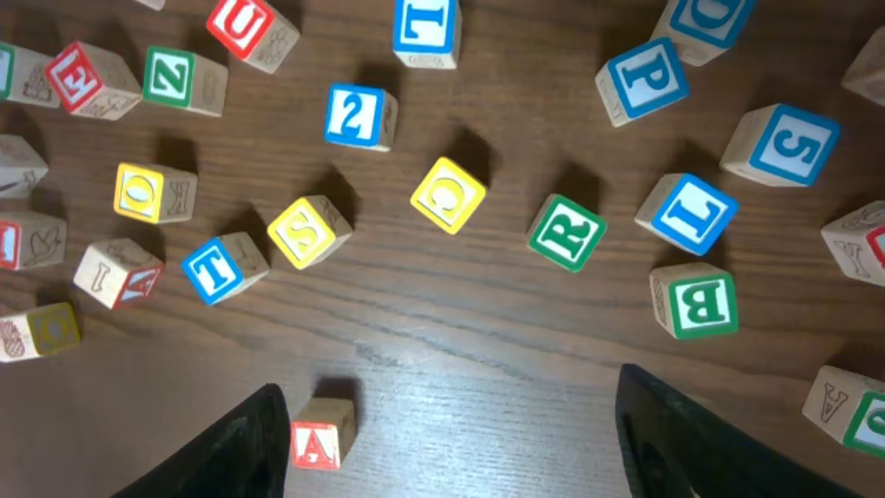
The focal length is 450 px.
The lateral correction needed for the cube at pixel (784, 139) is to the right.
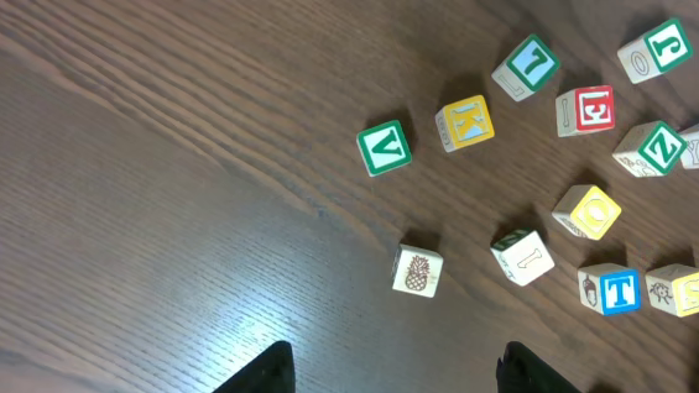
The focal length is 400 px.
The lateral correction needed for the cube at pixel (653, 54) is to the right.
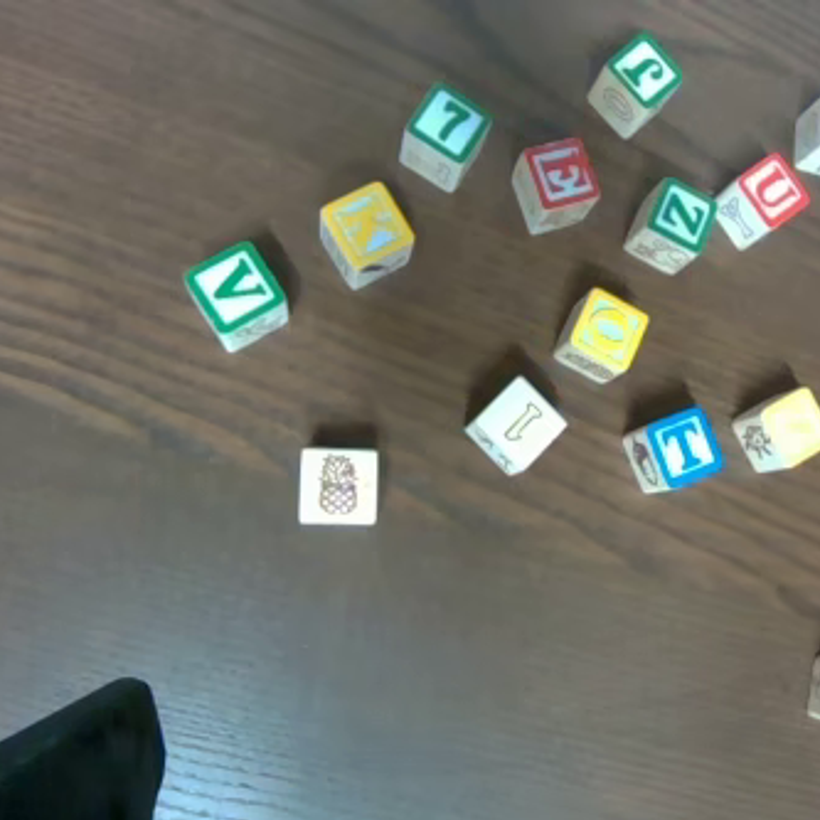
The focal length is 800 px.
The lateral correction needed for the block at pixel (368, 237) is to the left.
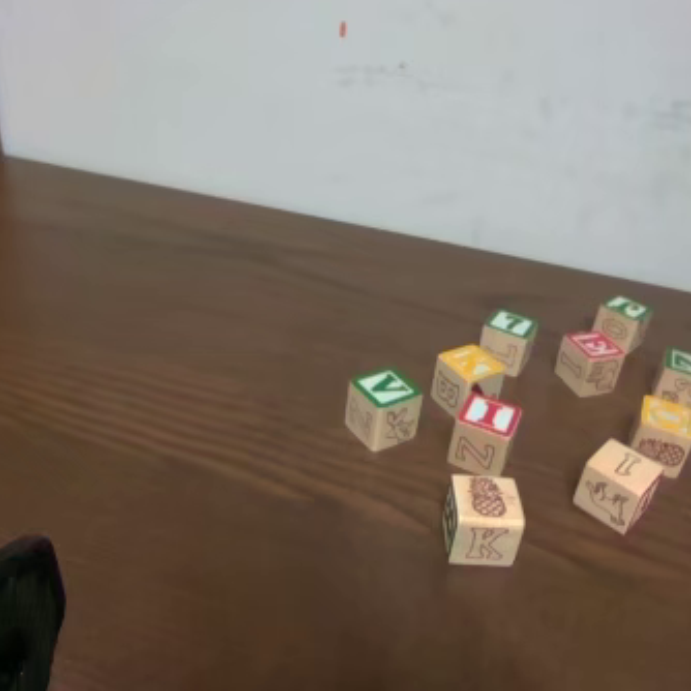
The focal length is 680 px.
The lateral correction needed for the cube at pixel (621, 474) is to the right.
